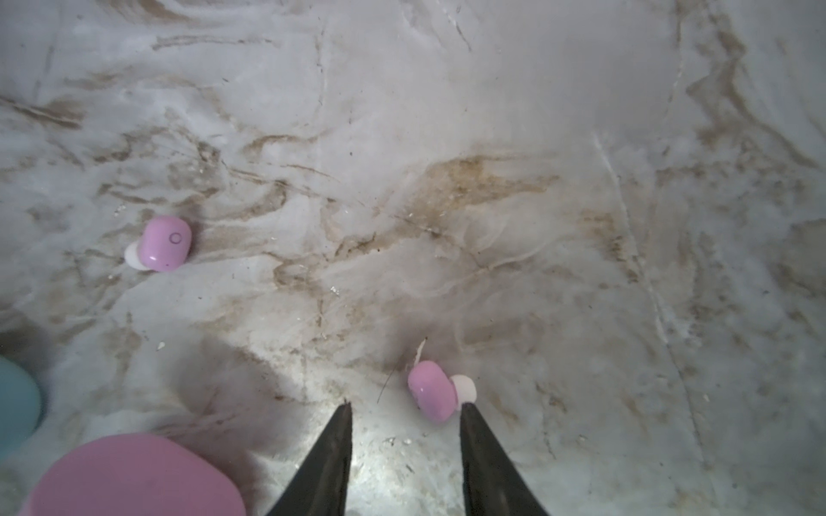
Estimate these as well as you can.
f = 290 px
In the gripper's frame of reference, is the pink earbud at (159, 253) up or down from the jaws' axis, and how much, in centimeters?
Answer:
3.7 up
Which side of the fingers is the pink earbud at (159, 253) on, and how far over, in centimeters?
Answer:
9.6 left
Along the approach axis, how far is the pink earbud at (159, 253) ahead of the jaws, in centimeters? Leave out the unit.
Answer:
4.1
